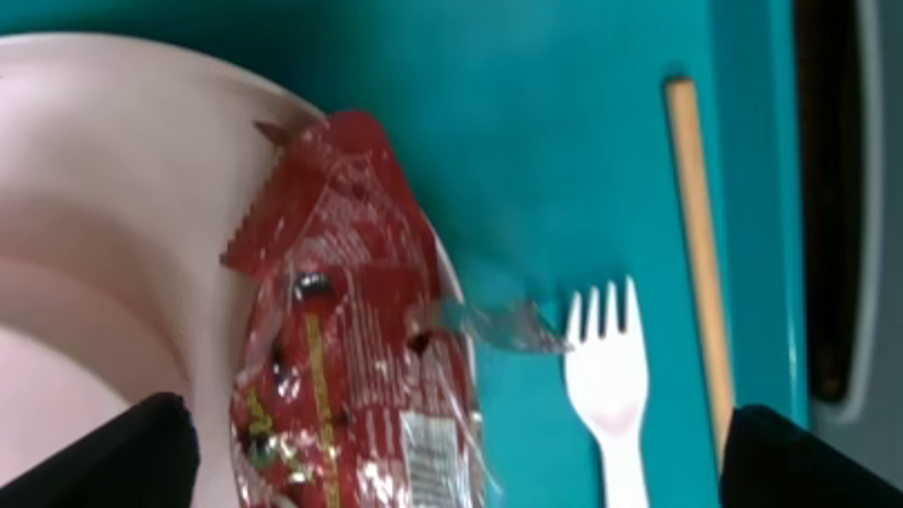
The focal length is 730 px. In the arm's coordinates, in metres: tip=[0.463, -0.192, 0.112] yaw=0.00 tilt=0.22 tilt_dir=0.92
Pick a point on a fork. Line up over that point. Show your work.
Fork: at (605, 362)
Going straight down, the gripper lands at: (415, 234)
Offset right in the picture ≈ 0.059 m
Offset up in the picture ≈ -0.055 m
Picture right, in the arm's axes = (cos(yaw), sin(yaw)) = (cos(0.00), sin(0.00)) = (1.000, 0.000)
Picture up, in the arm's axes = (-sin(yaw), cos(yaw)) = (0.000, 1.000)
Move = offset right × picture right + offset up × picture up = 0.059 × (1.000, 0.000) + (-0.055) × (0.000, 1.000) = (0.059, -0.055) m
Target = tip + move = (0.463, -0.192) + (0.059, -0.055) = (0.522, -0.247) m
Distance to move = √(0.059² + (-0.055)²) = 0.081 m
Lined up to begin with (within 0.02 m)? 0.081 ≥ 0.02, so no
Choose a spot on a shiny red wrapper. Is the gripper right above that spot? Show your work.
Shiny red wrapper: at (357, 462)
Going straight down, the gripper lands at: (415, 234)
Offset right in the picture ≈ -0.014 m
Offset up in the picture ≈ -0.047 m
Picture right, in the arm's axes = (cos(yaw), sin(yaw)) = (cos(0.00), sin(0.00)) = (1.000, 0.000)
Picture up, in the arm's axes = (-sin(yaw), cos(yaw)) = (0.000, 1.000)
Move = offset right × picture right + offset up × picture up = -0.014 × (1.000, 0.000) + (-0.047) × (0.000, 1.000) = (-0.014, -0.047) m
Target = tip + move = (0.463, -0.192) + (-0.014, -0.047) = (0.449, -0.239) m
Distance to move = √((-0.014)² + (-0.047)²) = 0.049 m
Lined up (within 0.02 m)? 0.049 ≥ 0.02, so no
